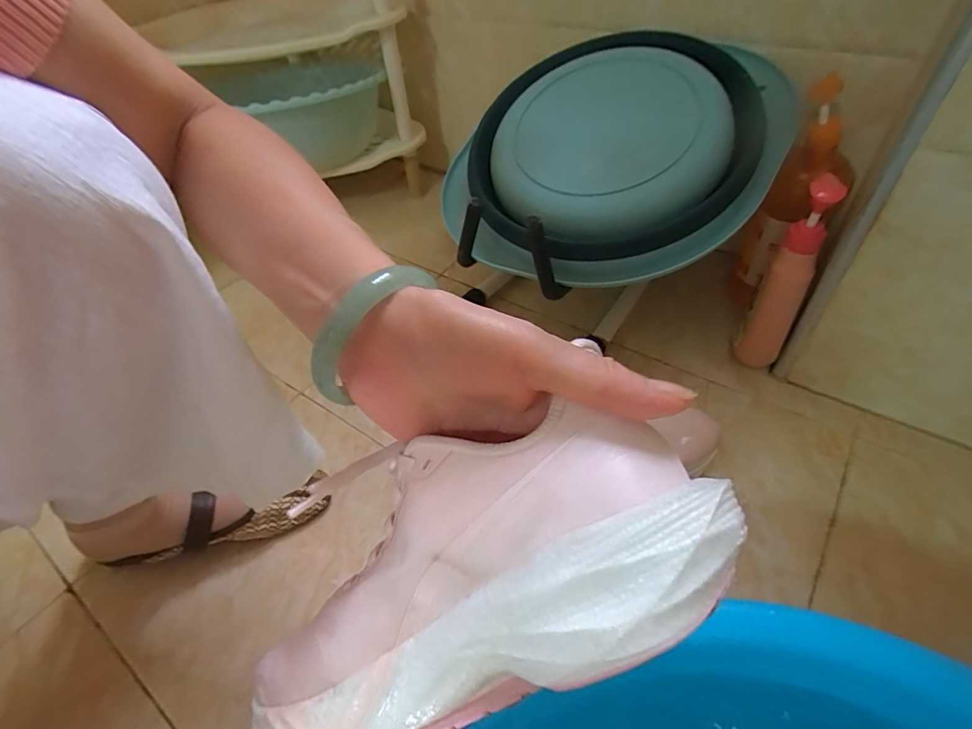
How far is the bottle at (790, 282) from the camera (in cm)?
55.3
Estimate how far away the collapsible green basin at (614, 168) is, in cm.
58.0
